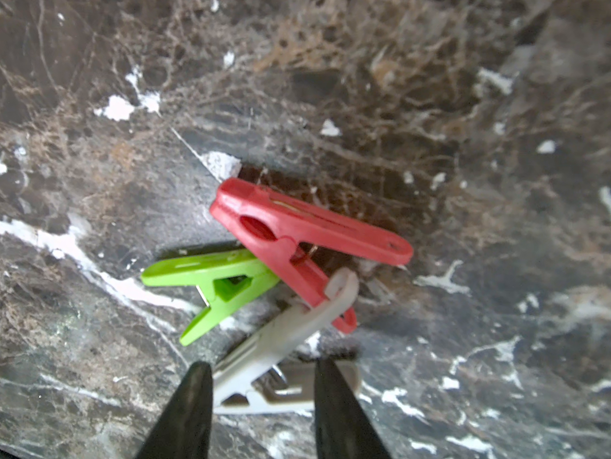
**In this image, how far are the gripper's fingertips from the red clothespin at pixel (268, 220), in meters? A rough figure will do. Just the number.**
0.04

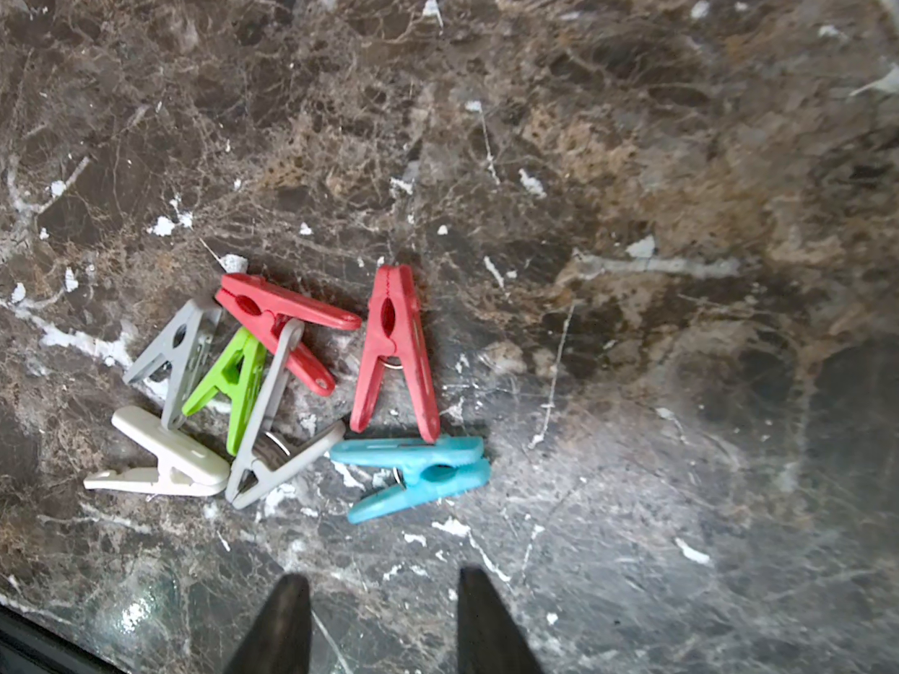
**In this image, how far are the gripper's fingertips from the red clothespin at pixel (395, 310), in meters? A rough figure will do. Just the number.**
0.08

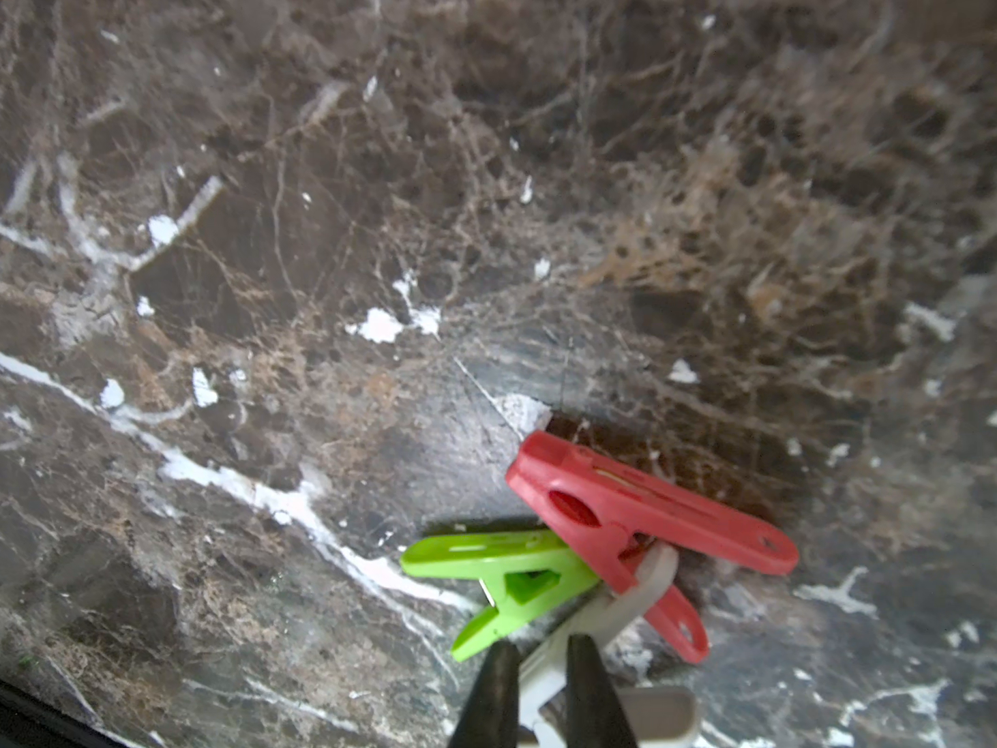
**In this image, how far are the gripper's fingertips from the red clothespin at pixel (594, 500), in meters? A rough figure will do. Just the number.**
0.03

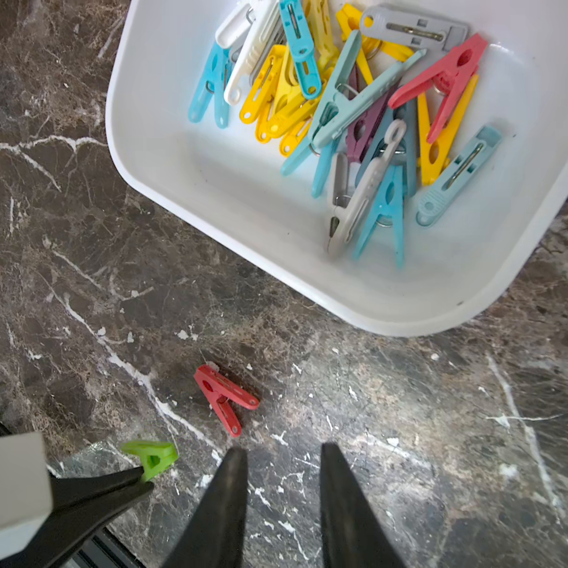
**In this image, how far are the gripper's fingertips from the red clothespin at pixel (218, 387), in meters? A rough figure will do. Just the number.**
0.16

